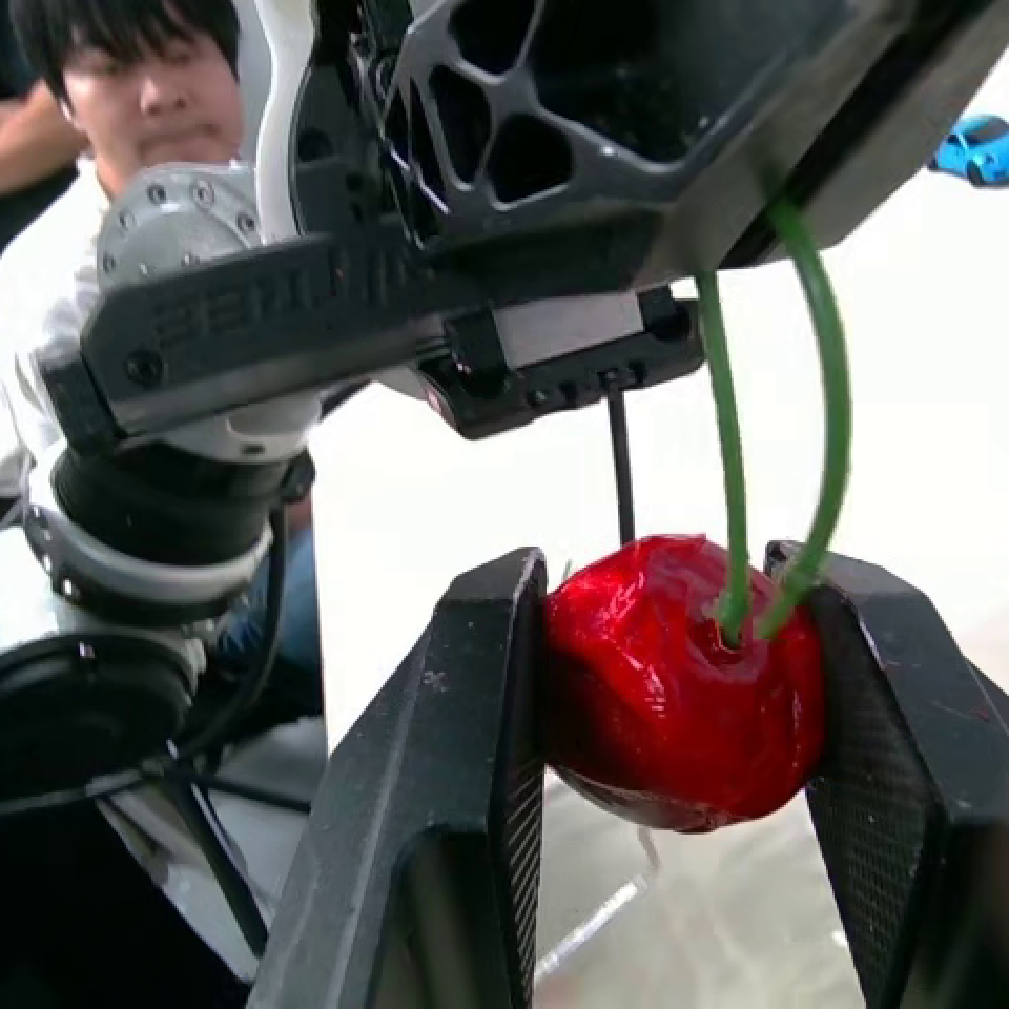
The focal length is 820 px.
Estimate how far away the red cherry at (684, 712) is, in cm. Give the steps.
Real size: about 2.8 cm
Edge pixels: (684, 537), (684, 831)
Size in the image = 831 - 537 = 294 px
Distance = focal length * real size / size in the image = 820 * 2.8 / 294 = 7.8 cm
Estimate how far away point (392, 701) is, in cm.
6.6
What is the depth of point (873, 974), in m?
0.067
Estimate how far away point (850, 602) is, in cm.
7.2
